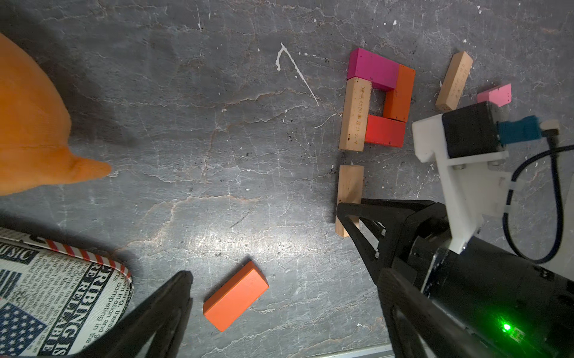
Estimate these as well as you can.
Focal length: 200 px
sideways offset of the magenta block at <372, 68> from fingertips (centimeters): 10 right
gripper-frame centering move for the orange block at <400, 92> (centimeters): 14 right, then 6 up
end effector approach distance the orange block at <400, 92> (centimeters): 20
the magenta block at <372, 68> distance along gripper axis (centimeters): 19
